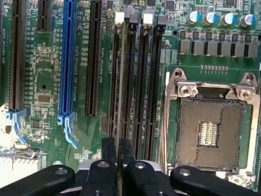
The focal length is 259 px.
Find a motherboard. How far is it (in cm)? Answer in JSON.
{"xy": [43, 70], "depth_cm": 20.8}
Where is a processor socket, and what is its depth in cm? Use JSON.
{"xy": [211, 132], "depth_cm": 20.5}
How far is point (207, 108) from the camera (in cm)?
20.3
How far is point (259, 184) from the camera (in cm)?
20.7
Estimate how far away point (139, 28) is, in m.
0.200
